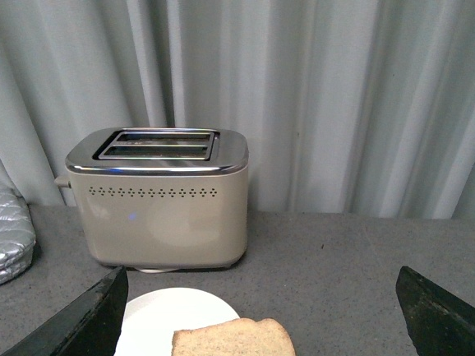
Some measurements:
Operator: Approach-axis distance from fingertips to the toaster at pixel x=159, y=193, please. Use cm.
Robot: 30.6 cm
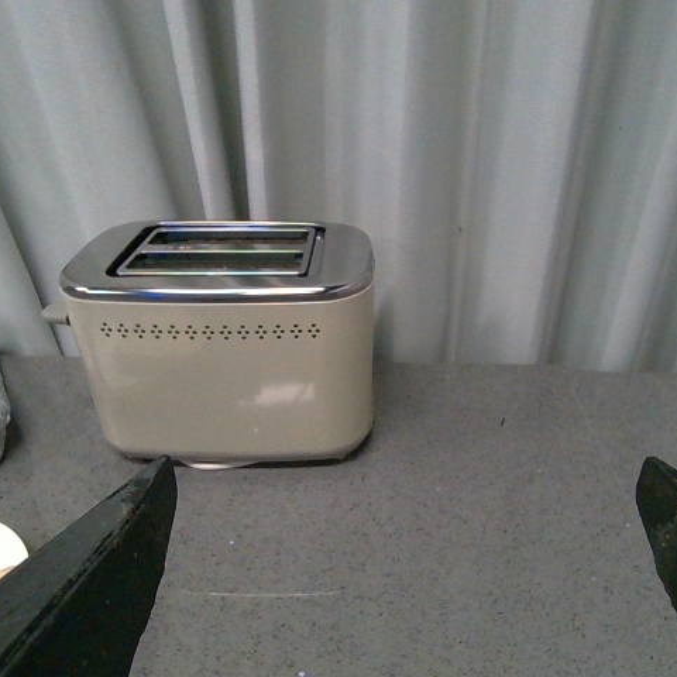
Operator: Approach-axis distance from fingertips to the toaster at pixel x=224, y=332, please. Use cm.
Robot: 30.3 cm
